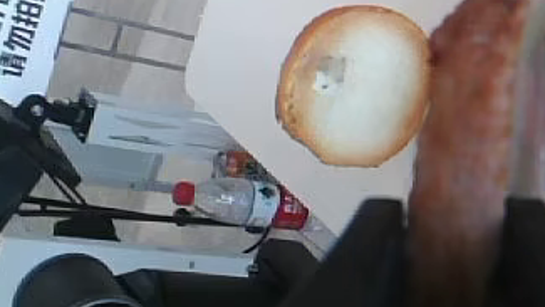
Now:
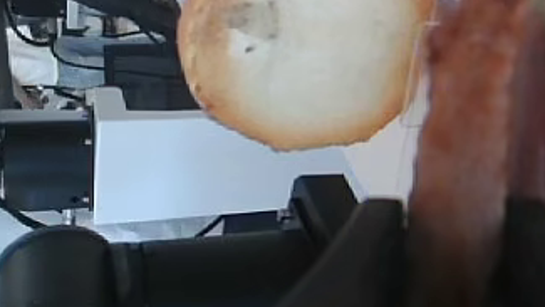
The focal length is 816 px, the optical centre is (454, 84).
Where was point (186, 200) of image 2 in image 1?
out of view
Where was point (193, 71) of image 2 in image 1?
[290, 95]
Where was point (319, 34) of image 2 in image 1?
[365, 85]
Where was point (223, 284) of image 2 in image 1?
[217, 304]
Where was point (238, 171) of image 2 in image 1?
hidden
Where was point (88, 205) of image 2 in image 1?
out of view
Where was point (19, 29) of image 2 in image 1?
out of view
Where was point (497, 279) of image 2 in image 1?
on the gripper
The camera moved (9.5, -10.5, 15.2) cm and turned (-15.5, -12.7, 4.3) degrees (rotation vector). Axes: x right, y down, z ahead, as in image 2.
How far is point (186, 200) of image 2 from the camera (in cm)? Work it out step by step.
Same point in image 1: out of view, so can't triangulate
Depth by eye: about 97.8 cm
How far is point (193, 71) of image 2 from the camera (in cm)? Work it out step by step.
Same point in image 1: (290, 95)
Lens distortion: small
Without the rotation = (290, 95) rotated by (15.5, 12.7, -4.3) degrees = (465, -123)
Parallax in x = 465 - 193 = 272 px
Pixels from centre = 465 - 454 = 11 px
Depth = (focal length * move right - pixels from centre * move ahead) / parallax = (816 * 9.5 - 11 * 15.2) / 272 = (7752 - 167.2) / 272 = 7584.8 / 272 = 27.9 cm
